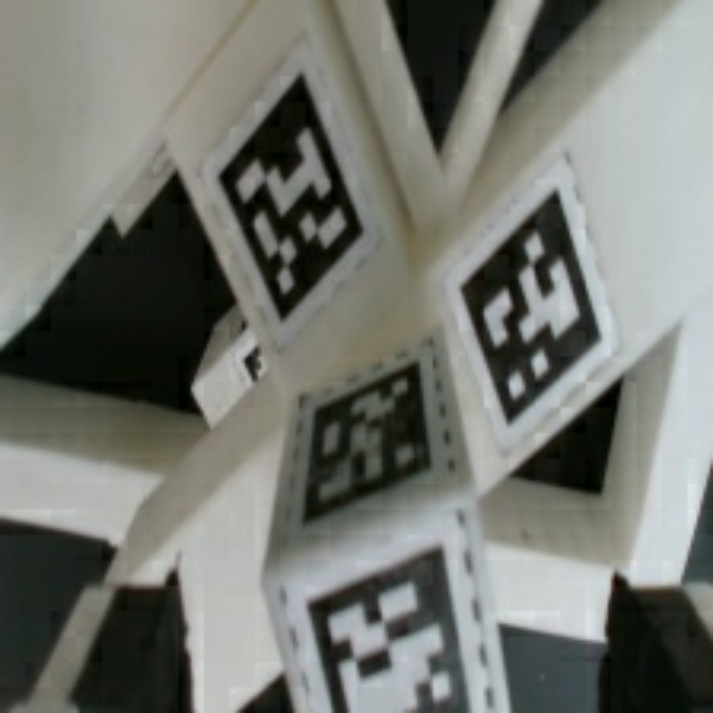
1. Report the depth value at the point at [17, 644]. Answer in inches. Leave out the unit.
10.2
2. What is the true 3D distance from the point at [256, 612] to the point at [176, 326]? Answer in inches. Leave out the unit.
4.4
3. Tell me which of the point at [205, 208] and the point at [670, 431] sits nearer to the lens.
point at [205, 208]
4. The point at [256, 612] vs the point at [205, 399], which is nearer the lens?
point at [256, 612]
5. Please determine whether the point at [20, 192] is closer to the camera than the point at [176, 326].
yes
